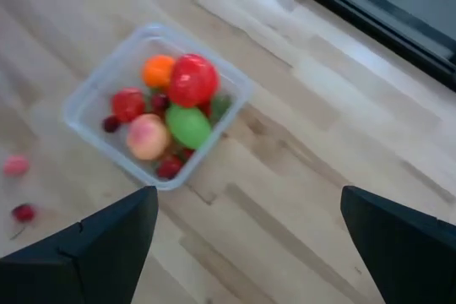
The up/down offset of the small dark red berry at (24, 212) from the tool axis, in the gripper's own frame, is 0.128m down.
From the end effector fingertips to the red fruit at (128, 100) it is 0.285m.
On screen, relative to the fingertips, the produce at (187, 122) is higher.
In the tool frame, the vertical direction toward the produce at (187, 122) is down.
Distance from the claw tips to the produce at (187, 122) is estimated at 0.233m.
